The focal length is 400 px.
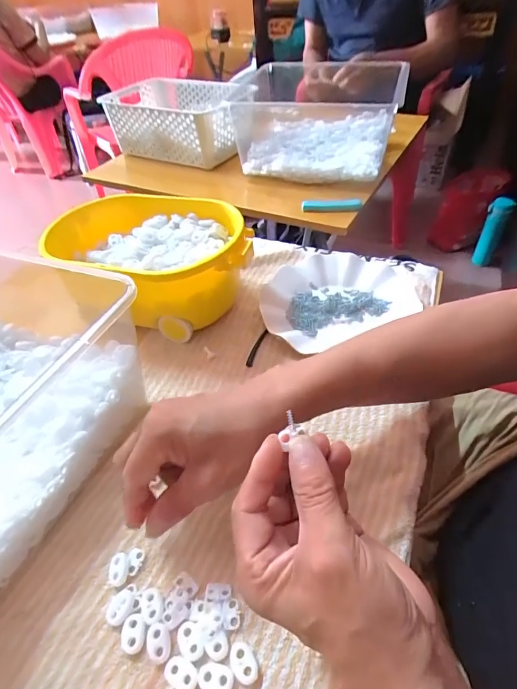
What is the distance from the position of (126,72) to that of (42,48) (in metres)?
0.944

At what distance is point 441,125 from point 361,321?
1544 mm

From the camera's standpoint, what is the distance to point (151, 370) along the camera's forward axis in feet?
1.440

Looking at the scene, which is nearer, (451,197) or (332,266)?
(332,266)

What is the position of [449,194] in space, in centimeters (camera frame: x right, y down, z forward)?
(71.7, -56.1, 149.9)

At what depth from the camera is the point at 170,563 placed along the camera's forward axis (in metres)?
0.307

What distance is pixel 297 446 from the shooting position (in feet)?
0.730

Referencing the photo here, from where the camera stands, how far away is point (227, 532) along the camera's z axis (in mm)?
321

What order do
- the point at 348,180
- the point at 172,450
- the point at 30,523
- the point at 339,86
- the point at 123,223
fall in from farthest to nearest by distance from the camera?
the point at 339,86
the point at 348,180
the point at 123,223
the point at 30,523
the point at 172,450

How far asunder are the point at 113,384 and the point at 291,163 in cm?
61.2

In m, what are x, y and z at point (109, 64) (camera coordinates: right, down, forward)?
(-0.478, -0.901, 1.287)

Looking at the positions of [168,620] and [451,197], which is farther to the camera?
[451,197]

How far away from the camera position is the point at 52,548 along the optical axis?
32.0 cm

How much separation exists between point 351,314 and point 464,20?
143.7 centimetres

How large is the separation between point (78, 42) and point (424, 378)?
2.583m

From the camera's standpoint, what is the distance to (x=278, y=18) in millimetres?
1489

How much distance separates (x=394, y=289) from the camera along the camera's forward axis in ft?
1.647

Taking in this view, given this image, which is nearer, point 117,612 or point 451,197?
point 117,612

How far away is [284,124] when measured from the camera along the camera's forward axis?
0.960 m

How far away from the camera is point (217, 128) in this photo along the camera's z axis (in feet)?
2.569

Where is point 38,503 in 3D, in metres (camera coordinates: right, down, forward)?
(-0.161, 0.116, 0.293)

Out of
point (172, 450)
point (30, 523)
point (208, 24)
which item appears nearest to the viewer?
point (172, 450)

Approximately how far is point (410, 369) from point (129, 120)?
2.608 ft
